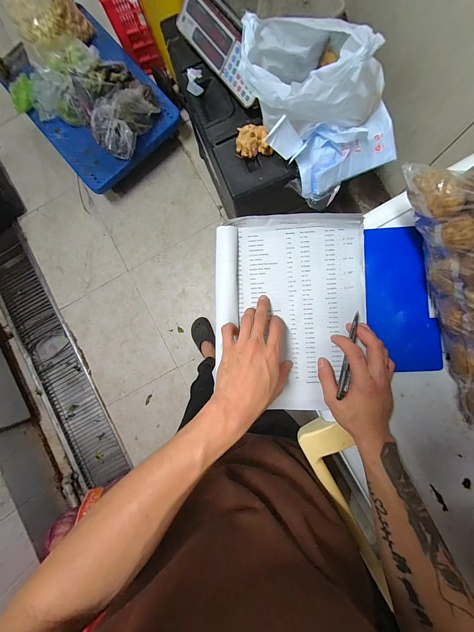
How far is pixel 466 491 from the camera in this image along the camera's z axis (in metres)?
0.370

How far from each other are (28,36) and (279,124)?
1358mm

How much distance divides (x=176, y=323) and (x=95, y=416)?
0.684 m

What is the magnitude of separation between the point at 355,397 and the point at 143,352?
1.190 m

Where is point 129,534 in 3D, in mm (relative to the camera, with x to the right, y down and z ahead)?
(-102, 209, 236)

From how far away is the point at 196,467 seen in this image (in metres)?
0.266

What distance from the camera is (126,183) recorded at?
1.349 metres

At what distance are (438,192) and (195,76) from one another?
80.6 centimetres

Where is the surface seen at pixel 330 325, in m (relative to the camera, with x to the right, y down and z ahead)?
(0.149, 0.016, 0.396)

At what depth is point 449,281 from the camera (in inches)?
12.60

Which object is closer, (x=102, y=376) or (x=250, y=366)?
(x=250, y=366)

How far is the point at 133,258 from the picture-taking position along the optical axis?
1360 millimetres

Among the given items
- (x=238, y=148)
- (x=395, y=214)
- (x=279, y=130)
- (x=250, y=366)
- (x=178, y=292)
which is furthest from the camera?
(x=178, y=292)

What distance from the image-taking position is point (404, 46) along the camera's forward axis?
0.679 m

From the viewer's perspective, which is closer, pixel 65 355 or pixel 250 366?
pixel 250 366

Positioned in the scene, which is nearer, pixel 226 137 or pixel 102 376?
pixel 226 137

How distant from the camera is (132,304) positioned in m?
1.337

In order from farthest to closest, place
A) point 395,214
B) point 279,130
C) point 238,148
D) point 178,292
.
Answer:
point 178,292 > point 238,148 > point 279,130 > point 395,214

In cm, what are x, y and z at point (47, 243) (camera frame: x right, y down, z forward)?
(-107.5, -40.9, 140.3)

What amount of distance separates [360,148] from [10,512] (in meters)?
1.809

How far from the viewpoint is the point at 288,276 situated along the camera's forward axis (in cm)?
40.2

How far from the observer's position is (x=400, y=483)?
0.319 m

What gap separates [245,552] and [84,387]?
1400mm
